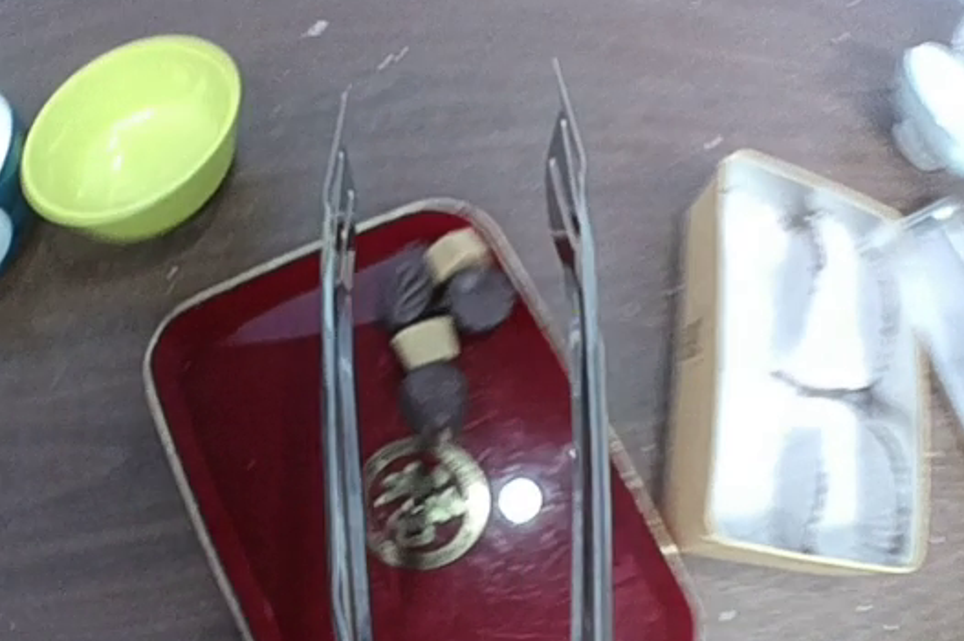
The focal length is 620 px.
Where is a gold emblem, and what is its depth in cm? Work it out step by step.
Position in the image: (427, 497)
Edge pixels: (427, 451), (427, 568)
Span in pixels = 568 − 451 = 117 px
Actual span ≈ 4.9 cm
Depth = focal length × actual span / span in pixels = 620 × 4.9 / 117 = 26.0 cm
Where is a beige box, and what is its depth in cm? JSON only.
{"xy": [704, 398], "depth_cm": 24.5}
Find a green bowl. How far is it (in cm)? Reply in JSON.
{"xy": [131, 145], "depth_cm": 27.8}
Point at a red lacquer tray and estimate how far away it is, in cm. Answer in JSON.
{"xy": [473, 630], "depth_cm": 24.4}
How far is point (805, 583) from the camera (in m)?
0.265
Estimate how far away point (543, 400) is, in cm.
27.2
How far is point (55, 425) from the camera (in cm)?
24.9
